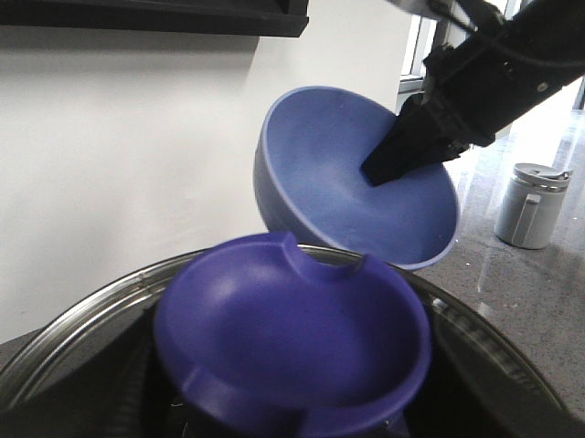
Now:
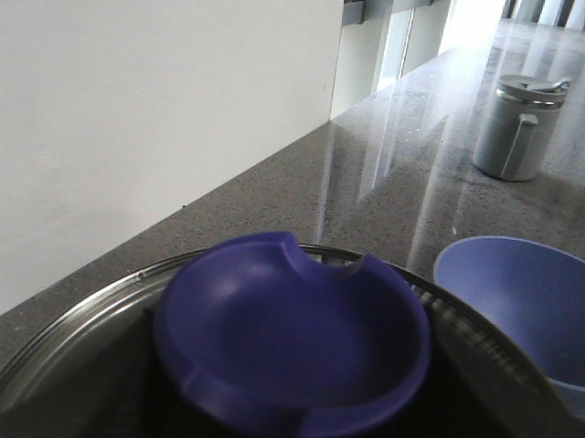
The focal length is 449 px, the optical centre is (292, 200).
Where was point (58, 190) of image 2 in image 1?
[189, 212]
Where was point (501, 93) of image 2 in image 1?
[515, 177]
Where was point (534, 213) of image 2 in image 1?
[534, 273]
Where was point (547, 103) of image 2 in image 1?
[552, 187]
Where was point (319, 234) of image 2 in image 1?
hidden
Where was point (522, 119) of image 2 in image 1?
[527, 198]
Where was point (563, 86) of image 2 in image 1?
[565, 174]
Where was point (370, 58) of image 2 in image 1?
hidden
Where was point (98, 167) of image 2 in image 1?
[212, 201]
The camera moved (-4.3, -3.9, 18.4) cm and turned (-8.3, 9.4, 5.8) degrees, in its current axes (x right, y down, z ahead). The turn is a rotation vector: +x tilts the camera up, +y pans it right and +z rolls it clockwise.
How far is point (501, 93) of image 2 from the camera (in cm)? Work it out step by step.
Match in image 1: (515, 177)
Lens distortion: small
Corrected for the turn = (515, 177) rotated by (8.3, -9.4, -5.8) degrees = (426, 96)
Shift in x = 426 - 501 = -75 px
Pixels from centre = 426 - 292 = 134 px
Depth = (focal length * move right - pixels from centre * move ahead) / shift = (449 * (-4.3) - 134 * 18.4) / (-75) = (-1930.7 - 2465.6) / (-75) = -4396.3 / (-75) = 58.6 cm
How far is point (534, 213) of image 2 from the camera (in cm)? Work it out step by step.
Match in image 1: (534, 273)
Lens distortion: small
Corrected for the turn = (534, 273) rotated by (8.3, -9.4, -5.8) degrees = (447, 185)
Shift in x = 447 - 534 = -87 px
Pixels from centre = 447 - 292 = 155 px
Depth = (focal length * move right - pixels from centre * move ahead) / shift = (449 * (-4.3) - 155 * 18.4) / (-87) = (-1930.7 - 2852) / (-87) = -4782.7 / (-87) = 55.0 cm
